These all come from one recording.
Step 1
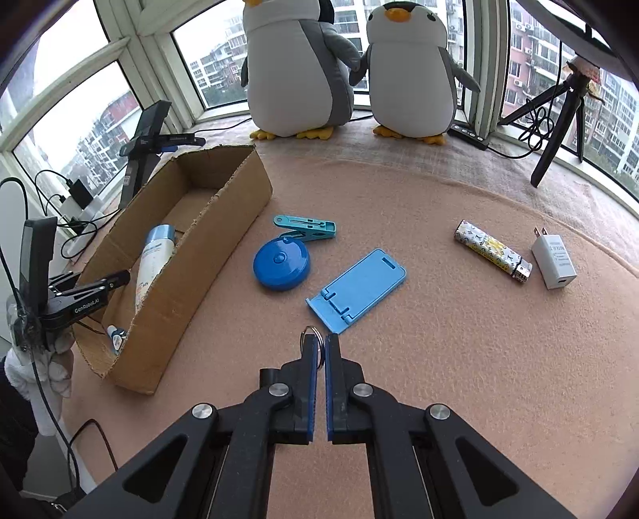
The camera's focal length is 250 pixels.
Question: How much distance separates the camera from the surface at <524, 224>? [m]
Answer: 0.194

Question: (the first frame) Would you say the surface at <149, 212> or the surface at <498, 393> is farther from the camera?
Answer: surface at <149, 212>

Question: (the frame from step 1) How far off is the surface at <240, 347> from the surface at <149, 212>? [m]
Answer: 0.240

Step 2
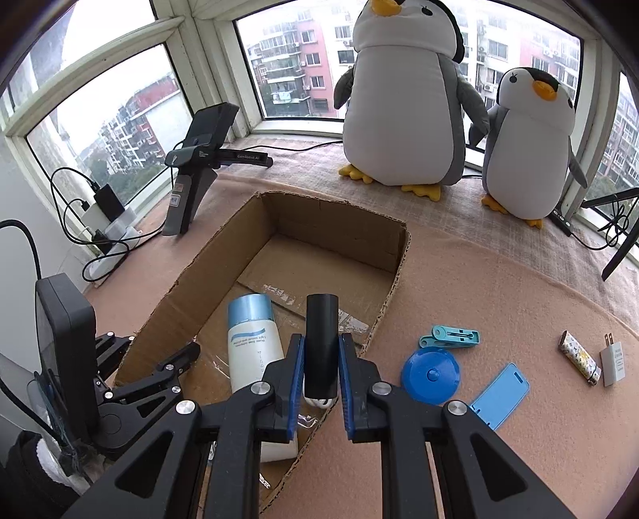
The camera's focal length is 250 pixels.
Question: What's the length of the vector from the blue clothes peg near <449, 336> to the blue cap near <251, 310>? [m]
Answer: 0.168

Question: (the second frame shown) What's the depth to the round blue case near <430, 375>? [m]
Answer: 0.170

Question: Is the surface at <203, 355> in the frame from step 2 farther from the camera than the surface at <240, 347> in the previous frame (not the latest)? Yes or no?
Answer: Yes

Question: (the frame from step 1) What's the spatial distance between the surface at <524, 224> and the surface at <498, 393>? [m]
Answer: 0.180

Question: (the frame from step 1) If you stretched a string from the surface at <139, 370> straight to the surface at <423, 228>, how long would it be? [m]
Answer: 0.280

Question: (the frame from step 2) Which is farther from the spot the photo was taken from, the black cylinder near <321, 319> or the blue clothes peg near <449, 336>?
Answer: blue clothes peg

